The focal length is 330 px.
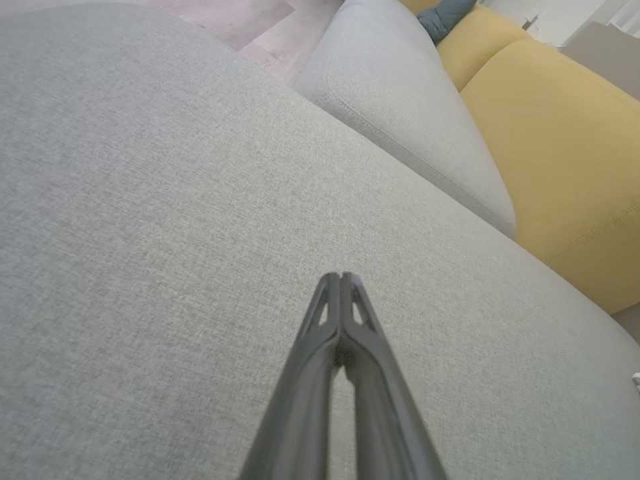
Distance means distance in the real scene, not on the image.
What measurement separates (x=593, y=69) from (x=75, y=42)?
173.6 centimetres

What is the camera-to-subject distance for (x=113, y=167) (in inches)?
7.65

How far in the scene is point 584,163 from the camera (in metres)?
0.70

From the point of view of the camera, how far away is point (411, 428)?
0.181ft

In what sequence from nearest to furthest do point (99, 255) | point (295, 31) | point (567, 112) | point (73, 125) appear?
point (99, 255) < point (73, 125) < point (567, 112) < point (295, 31)

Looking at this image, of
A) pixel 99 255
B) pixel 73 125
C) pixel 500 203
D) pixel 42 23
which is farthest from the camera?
pixel 500 203

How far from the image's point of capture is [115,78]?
0.25 m

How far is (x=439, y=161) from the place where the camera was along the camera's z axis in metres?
0.64

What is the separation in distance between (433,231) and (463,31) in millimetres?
2001

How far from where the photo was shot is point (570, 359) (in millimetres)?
331

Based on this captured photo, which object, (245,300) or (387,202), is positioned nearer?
(245,300)

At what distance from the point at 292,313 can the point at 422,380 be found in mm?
102

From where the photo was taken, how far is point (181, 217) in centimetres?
19.7

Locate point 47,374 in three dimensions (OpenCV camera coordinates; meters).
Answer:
(-0.107, 0.053, 0.127)

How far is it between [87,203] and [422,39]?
1.85 meters

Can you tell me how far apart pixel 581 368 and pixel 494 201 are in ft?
1.41

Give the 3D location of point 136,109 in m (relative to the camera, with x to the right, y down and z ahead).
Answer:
(-0.127, -0.091, 0.235)

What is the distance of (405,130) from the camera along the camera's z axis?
0.62m

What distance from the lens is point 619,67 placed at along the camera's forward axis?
1139 millimetres

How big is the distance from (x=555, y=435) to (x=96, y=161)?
15.42 inches

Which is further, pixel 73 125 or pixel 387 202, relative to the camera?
pixel 387 202

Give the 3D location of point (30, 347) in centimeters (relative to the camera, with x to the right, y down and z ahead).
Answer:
(-11.5, 4.3, 12.9)

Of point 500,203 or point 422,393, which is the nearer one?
point 422,393
